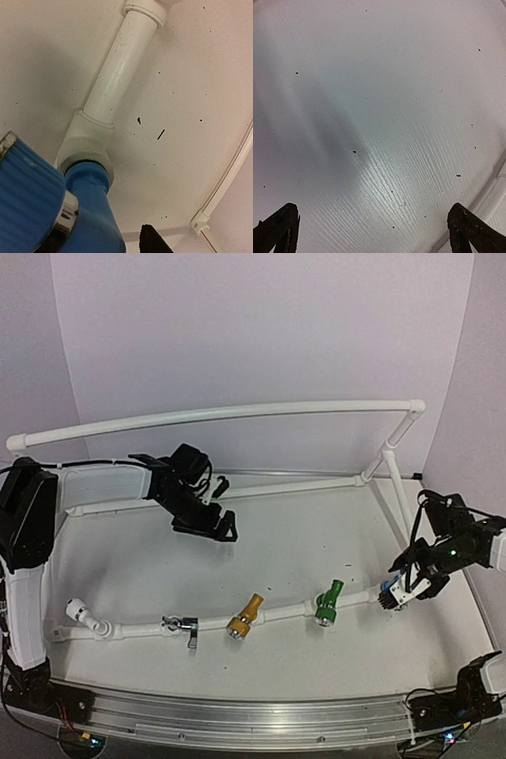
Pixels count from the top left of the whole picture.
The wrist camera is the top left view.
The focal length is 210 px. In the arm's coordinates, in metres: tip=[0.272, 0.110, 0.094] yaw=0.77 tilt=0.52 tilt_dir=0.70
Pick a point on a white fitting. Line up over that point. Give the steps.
White fitting: pixel (86, 134)
Spot straight below the gripper: (38, 141)
Gap right in the picture ≈ 0.033 m
Gap up in the picture ≈ 0.008 m
Picture right, in the arm's axes = (cos(yaw), sin(yaw)) = (cos(0.77), sin(0.77)) = (0.718, 0.696)
Picture up, in the arm's axes = (-sin(yaw), cos(yaw)) = (-0.696, 0.718)
Move = gap right × picture right + gap up × picture up = 0.033 × (0.718, 0.696) + 0.008 × (-0.696, 0.718) = (0.018, 0.029) m
New position = tip + move = (0.272, 0.110) + (0.018, 0.029) = (0.290, 0.139) m
Distance to move = √(0.018² + 0.029²) = 0.034 m
Lined up to begin with (within 0.02 m)? 0.034 ≥ 0.02, so no
